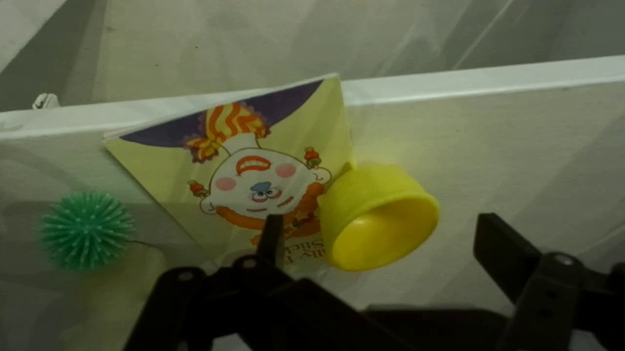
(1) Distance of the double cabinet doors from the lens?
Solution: I can't tell, because I don't see any double cabinet doors.
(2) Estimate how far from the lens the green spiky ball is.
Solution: Maybe 16.3cm.
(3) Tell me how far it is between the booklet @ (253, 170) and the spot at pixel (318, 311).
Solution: It's about 10.2cm.
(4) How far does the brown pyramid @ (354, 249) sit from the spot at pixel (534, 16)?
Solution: I don't see a brown pyramid.
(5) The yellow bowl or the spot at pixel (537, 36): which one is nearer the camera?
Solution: Closer: the yellow bowl
